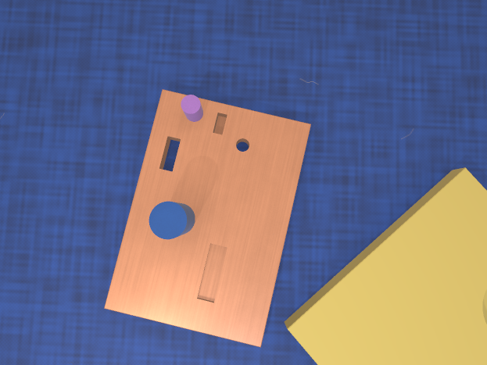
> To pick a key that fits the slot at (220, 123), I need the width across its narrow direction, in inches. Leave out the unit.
0.3
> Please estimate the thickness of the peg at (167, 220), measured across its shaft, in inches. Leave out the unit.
1.0
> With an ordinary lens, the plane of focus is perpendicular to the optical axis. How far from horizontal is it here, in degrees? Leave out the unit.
5
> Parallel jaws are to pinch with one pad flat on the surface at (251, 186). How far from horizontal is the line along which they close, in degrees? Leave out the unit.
90
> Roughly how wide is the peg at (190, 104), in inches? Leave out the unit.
0.6
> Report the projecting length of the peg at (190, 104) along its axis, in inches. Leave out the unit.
0.9
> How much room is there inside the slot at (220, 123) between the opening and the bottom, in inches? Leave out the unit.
0.4
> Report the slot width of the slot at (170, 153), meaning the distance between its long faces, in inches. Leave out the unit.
0.4
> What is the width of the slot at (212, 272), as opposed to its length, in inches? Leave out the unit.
0.5
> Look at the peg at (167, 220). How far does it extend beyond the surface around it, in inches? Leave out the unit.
1.9
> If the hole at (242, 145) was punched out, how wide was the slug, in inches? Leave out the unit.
0.4
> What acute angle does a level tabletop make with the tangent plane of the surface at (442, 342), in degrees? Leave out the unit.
0
